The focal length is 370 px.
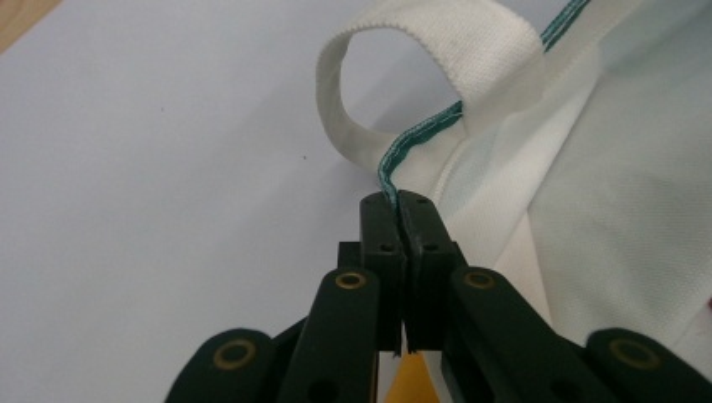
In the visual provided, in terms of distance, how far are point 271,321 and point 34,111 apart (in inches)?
7.64

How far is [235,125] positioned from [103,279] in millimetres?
103

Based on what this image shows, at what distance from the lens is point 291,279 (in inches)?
6.66

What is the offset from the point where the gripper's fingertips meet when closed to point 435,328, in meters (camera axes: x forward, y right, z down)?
(-0.033, 0.008, 0.020)

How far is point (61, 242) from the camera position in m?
0.191

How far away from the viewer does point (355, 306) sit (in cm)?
6.5

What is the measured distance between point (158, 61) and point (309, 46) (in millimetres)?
91

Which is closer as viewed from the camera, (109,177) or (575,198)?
(575,198)

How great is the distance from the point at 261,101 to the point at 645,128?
0.182m

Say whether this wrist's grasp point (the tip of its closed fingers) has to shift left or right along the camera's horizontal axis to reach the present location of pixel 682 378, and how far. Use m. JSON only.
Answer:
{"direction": "right", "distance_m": 0.036}

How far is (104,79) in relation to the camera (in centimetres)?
21.4

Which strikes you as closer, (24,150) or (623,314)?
(623,314)

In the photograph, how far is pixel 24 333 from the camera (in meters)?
0.181

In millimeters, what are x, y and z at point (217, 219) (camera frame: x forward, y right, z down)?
(182, -69, 9)

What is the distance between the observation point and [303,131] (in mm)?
188

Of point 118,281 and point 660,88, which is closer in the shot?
point 660,88

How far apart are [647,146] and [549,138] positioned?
1.55 inches

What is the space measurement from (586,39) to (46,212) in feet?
0.943

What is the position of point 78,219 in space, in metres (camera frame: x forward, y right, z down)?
(0.193, -0.149, 0.009)

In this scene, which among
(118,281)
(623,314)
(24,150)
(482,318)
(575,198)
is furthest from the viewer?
(24,150)

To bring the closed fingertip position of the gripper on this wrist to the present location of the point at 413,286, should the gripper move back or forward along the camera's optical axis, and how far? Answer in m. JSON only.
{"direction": "back", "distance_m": 0.034}

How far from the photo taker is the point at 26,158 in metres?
0.208

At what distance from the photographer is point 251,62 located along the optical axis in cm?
20.3

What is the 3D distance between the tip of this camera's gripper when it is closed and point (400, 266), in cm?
3.4

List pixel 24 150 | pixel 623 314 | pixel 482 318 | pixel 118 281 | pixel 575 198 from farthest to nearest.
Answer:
pixel 24 150, pixel 118 281, pixel 575 198, pixel 623 314, pixel 482 318

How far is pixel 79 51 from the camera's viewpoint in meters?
0.223

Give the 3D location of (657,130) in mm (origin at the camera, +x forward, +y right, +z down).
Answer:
(154, 129, -31)
